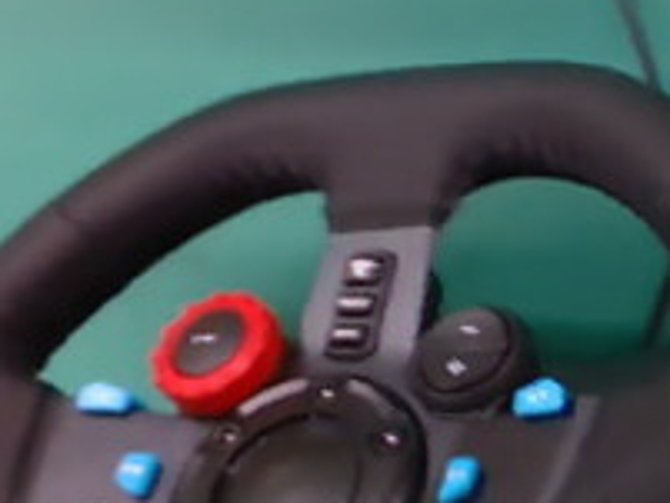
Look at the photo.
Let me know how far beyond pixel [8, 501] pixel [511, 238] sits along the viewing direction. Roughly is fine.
0.14 meters.
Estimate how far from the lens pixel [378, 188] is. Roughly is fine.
0.38 meters.
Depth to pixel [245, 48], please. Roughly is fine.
0.56 meters.
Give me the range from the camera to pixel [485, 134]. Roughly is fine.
0.36 meters.
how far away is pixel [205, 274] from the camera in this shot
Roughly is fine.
0.58 meters.
